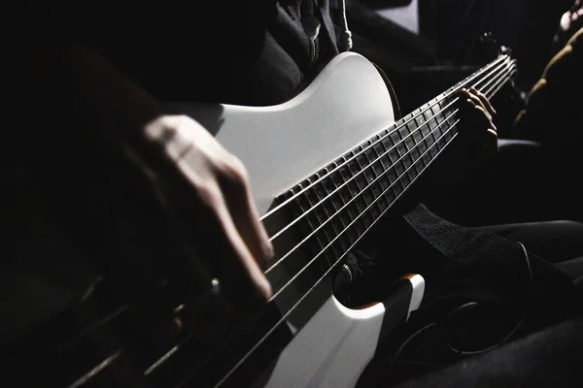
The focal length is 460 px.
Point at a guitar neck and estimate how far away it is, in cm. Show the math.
Position in the image: (369, 177)
Endpoints: (266, 271), (509, 59)
Size in pixels = sqrt((509 - 266)^2 + (271 - 59)^2) = 322 px
Physical size: about 39.1 cm
Distance from the camera = focal length * physical size / size in pixels = 460 * 39.1 / 322 = 55.9 cm
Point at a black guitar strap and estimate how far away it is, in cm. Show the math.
Position in the image: (496, 261)
Endpoints: (404, 216), (573, 302)
Size in pixels = sqrt((573 - 404)^2 + (302 - 216)^2) = 190 px
Physical size: about 25.3 cm
Distance from the camera = focal length * physical size / size in pixels = 460 * 25.3 / 190 = 61.3 cm
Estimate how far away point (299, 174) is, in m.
0.490
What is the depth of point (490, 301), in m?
0.597
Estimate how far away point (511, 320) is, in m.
0.577
